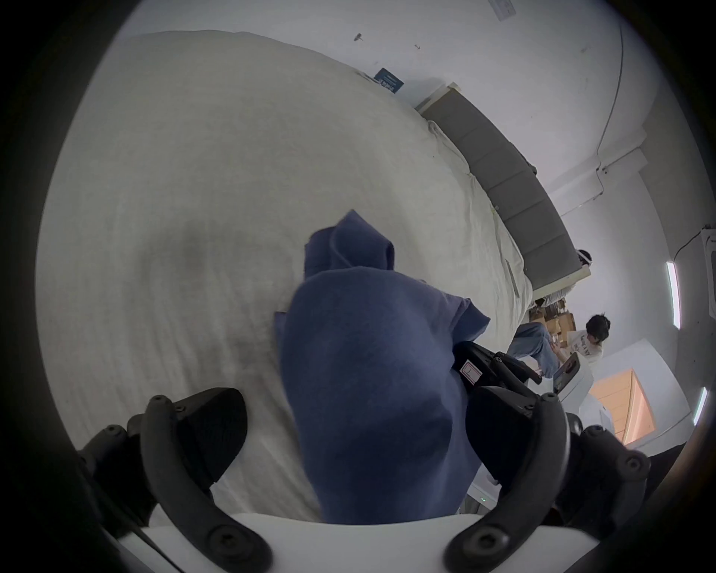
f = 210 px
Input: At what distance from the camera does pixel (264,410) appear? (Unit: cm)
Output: 8.7 centimetres.
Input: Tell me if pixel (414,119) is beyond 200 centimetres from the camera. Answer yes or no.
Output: No.
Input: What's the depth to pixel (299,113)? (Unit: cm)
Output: Its depth is about 19.5 centimetres.
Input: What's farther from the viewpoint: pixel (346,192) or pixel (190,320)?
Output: Pixel (346,192) is deeper.
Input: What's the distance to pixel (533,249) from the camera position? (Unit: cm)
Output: It's 67.9 centimetres away.
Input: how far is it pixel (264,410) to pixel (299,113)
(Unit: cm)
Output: About 29.6 centimetres.
